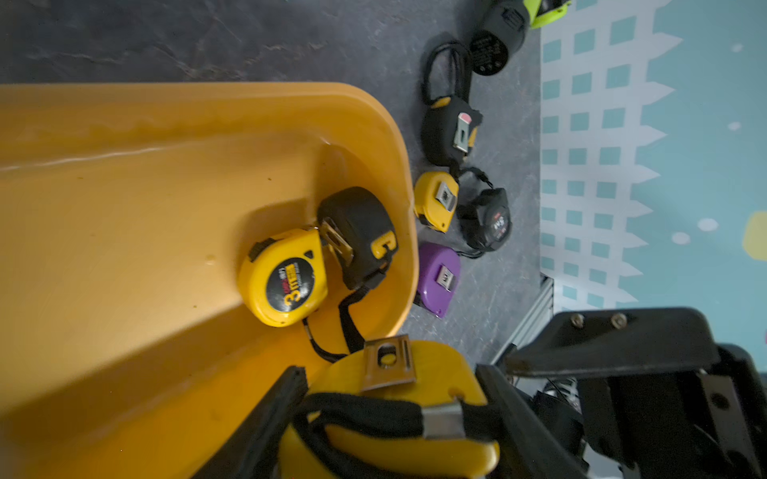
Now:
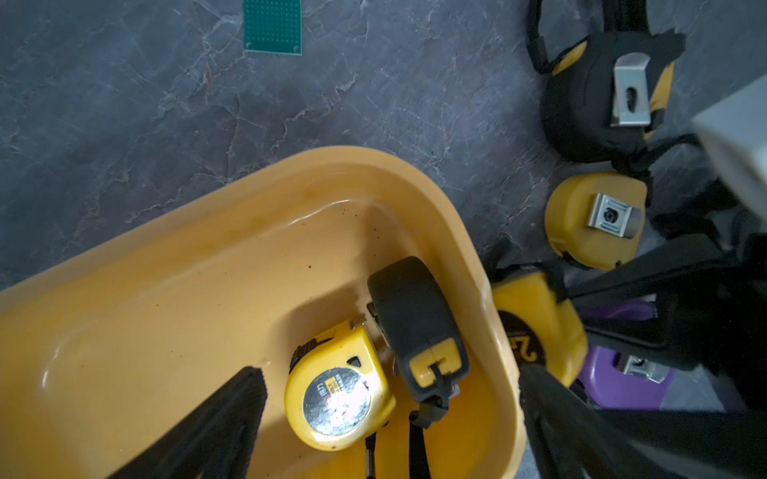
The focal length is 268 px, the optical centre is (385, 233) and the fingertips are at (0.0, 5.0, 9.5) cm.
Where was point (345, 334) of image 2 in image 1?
[303, 234]
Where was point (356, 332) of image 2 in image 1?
[312, 233]
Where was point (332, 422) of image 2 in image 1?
[285, 302]
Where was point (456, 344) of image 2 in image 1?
[394, 234]
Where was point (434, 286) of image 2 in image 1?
[380, 203]
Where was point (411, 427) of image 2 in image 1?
[340, 308]
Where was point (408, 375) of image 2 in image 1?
[368, 252]
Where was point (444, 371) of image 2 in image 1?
[390, 248]
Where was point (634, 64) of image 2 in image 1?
[465, 119]
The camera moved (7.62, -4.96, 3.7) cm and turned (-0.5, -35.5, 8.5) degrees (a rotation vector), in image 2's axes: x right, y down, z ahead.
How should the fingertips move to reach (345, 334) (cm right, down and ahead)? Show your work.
Match in image 1: (303, 234)
Lens distortion: small
Corrected for the turn = (303, 234) rotated by (0.5, 35.5, -8.5) degrees = (475, 231)
Shift in x = 475 - 345 = 130 px
Pixels from centre = 475 - 385 = 90 px
Depth = (focal length · move right - pixels from centre · move ahead) / shift = (268 · 7.62 - 90 · 3.7) / 130 = (2042.16 - 333) / 130 = 1709.16 / 130 = 13.1 cm
Right of the camera ≈ -2.0 cm
Down from the camera ≈ 4.7 cm
From the fingertips = (right, down, depth) - fingertips = (-2.0, 4.7, 13.1) - (0.0, 5.0, 9.5) = (-2.0, -0.3, 3.6) cm
Between the fingers? no
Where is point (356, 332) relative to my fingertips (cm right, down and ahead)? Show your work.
Match in image 1: (312, 233)
Lens distortion: small
Corrected for the turn = (312, 233) rotated by (0.5, 35.5, -8.5) degrees = (484, 229)
Shift in x = 484 - 356 = 128 px
Pixels from centre = 484 - 385 = 99 px
Depth = (focal length · move right - pixels from centre · move ahead) / shift = (268 · 7.62 - 99 · 3.7) / 128 = (2042.16 - 366.3) / 128 = 1675.86 / 128 = 13.1 cm
Right of the camera ≈ -1.4 cm
Down from the camera ≈ 4.5 cm
From the fingertips = (right, down, depth) - fingertips = (-1.4, 4.5, 13.1) - (0.0, 5.0, 9.5) = (-1.4, -0.5, 3.6) cm
Between the fingers? no
